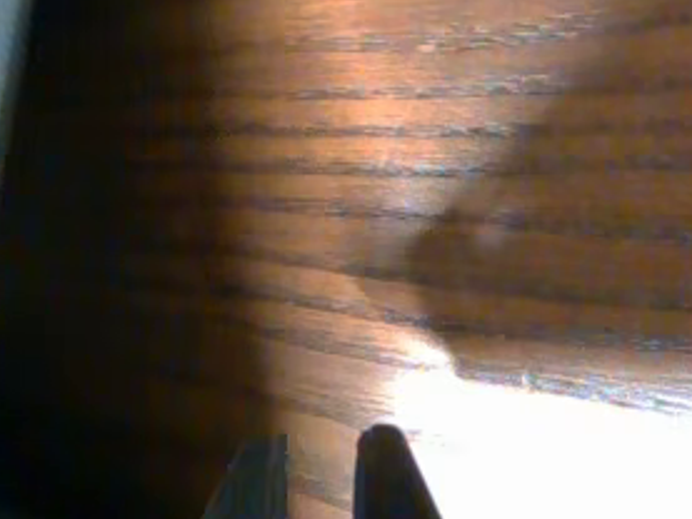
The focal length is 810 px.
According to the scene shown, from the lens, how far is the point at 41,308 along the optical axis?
15.1cm

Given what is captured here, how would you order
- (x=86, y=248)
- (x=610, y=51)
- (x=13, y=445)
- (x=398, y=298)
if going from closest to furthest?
1. (x=610, y=51)
2. (x=398, y=298)
3. (x=86, y=248)
4. (x=13, y=445)

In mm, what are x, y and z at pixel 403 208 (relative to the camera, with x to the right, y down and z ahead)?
(7, -7, 108)

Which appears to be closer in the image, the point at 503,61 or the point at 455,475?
the point at 503,61

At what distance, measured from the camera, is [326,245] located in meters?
0.115

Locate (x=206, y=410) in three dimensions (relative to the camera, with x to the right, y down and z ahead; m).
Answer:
(-0.024, 0.025, 0.138)

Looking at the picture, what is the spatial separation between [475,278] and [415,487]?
3.3 cm

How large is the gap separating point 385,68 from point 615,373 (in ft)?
0.152

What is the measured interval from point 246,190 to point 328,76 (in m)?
0.023

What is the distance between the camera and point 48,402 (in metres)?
0.159

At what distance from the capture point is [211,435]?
139mm

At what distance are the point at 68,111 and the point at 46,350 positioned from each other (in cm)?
5.0

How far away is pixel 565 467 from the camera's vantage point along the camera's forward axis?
0.356 feet

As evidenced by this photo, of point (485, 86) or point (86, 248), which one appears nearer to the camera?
point (485, 86)

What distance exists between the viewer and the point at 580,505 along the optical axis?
10.9cm

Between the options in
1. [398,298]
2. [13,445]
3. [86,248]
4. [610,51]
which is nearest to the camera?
[610,51]

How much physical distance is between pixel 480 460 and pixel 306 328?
1.20 inches

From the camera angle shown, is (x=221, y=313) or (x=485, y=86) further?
(x=221, y=313)

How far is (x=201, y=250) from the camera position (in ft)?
0.416

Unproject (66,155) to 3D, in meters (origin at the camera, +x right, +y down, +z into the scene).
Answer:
(-0.048, -0.018, 0.135)

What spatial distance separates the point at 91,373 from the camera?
15.0 centimetres

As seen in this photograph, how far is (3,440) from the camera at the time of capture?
17.2 centimetres
